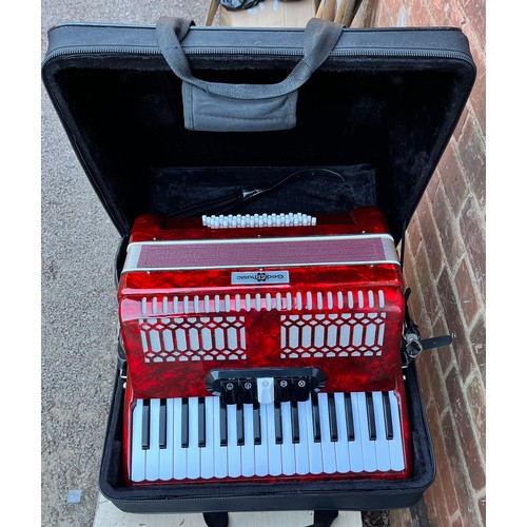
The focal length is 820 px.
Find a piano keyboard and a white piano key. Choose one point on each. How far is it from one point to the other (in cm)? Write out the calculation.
Piano keyboard: at (265, 437), depth ≈ 116.2 cm
White piano key: at (137, 445), depth ≈ 115.6 cm
Difference across the image ≈ 17.9 cm
Depth difference = 116.2 - 115.6 = 0.6 cm
Total distance = √(difference across the image² + depth difference²) = √(17.9² + 0.6²) = 17.9 cm
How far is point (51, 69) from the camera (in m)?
1.00
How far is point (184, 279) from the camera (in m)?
1.12
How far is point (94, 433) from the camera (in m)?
1.61
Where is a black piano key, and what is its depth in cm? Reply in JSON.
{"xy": [162, 423], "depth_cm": 115.9}
